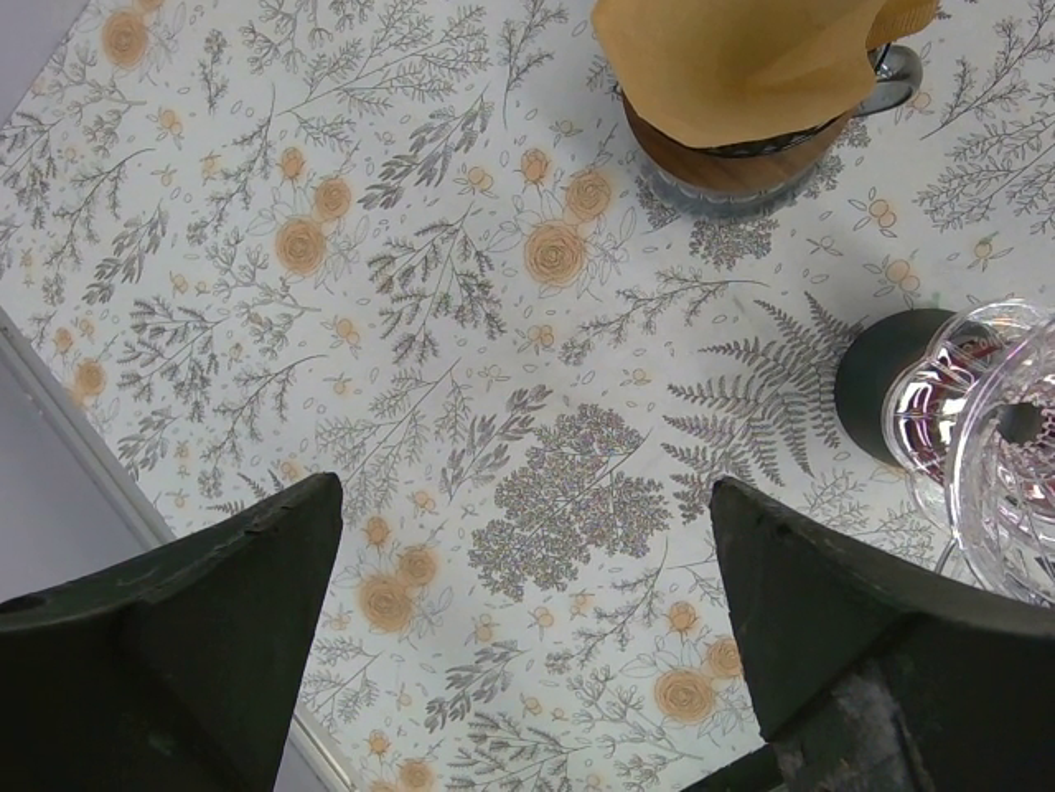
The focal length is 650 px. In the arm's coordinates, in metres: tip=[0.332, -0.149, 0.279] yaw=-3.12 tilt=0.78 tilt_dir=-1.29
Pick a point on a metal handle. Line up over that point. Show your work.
Metal handle: at (899, 73)
Going straight down, the gripper lands at: (627, 384)
Gap right in the image: about 0.123 m
Gap up in the image: about 0.150 m
Image right, in the arm's axes = (cos(yaw), sin(yaw)) = (cos(-3.12), sin(-3.12)) = (-1.000, -0.022)
Image up, in the arm's axes = (-sin(yaw), cos(yaw)) = (0.022, -1.000)
Move = gap right * image right + gap up * image up = 0.123 * (-1.000, -0.022) + 0.150 * (0.022, -1.000) = (-0.120, -0.153) m
Goal = tip + move = (0.332, -0.149) + (-0.120, -0.153) = (0.212, -0.302) m
Length of the move = sqrt((-0.120)^2 + (-0.153)^2) = 0.194 m
Lined up before moving (within 0.02 m)? 0.194 >= 0.02, so no
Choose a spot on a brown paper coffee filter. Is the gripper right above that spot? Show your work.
Brown paper coffee filter: at (719, 73)
Going straight down, the gripper lands at: (627, 384)
Gap right in the image: about 0.045 m
Gap up in the image: about 0.133 m
Image right, in the arm's axes = (cos(yaw), sin(yaw)) = (cos(-3.12), sin(-3.12)) = (-1.000, -0.022)
Image up, in the arm's axes = (-sin(yaw), cos(yaw)) = (0.022, -1.000)
Move = gap right * image right + gap up * image up = 0.045 * (-1.000, -0.022) + 0.133 * (0.022, -1.000) = (-0.042, -0.134) m
Goal = tip + move = (0.332, -0.149) + (-0.042, -0.134) = (0.290, -0.283) m
Length of the move = sqrt((-0.042)^2 + (-0.134)^2) = 0.140 m
Lined up (within 0.02 m)? 0.140 >= 0.02, so no
